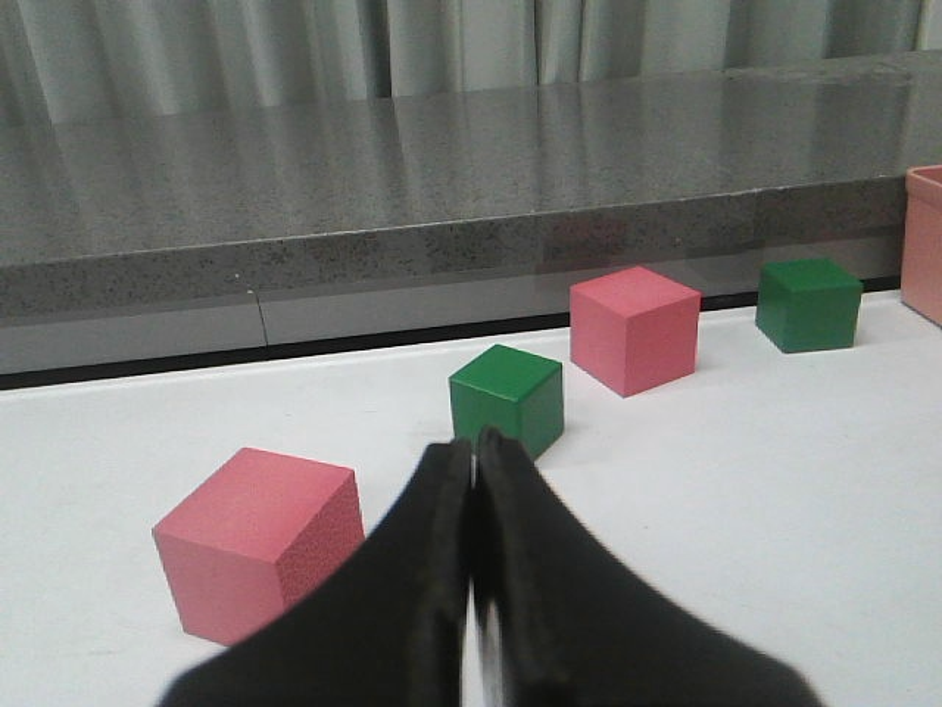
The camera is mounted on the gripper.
**find the forward offset of the green cube near (508, 389) from the fingertips along the tool axis
(in inches) Roughly is fine. Return JSON.**
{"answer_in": 10}

**The pink box near (267, 529) closer than 20 in to the fingertips? Return JSON.**
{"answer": true}

**The green cube near (508, 389) — left of the gripper or not? Return JSON.**
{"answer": false}

